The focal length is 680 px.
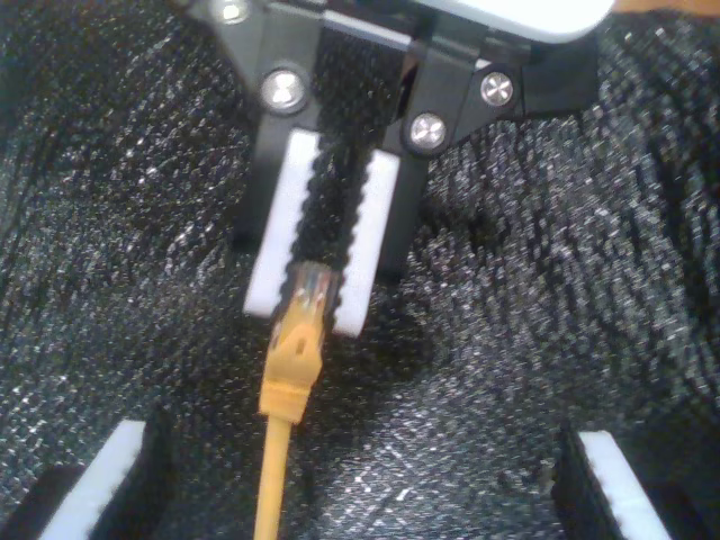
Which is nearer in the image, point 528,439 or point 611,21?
point 528,439

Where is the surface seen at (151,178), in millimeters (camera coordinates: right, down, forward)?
(-142, -59, 451)

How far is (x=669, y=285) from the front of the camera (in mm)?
456

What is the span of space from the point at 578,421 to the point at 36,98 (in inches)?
16.25

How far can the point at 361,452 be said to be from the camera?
43.8cm

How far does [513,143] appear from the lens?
46.3 cm

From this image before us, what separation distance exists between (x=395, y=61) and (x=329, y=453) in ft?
0.864

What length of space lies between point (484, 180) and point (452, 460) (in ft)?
0.606

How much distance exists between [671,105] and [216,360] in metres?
0.349

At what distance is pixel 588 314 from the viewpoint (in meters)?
0.454

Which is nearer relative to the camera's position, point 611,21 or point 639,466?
point 639,466

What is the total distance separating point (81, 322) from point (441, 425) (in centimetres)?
24.0

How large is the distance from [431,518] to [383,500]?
0.032 m

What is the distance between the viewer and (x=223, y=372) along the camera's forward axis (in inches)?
17.25

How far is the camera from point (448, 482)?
1.436 ft

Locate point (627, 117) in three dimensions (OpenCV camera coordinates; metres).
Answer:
(0.175, -0.102, 0.468)

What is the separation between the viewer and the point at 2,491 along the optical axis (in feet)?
1.395

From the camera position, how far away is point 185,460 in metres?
0.430

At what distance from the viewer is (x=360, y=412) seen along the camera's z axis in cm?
44.1

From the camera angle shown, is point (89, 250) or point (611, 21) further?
point (611, 21)

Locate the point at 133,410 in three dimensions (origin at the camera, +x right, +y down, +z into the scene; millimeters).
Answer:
(-148, 90, 435)
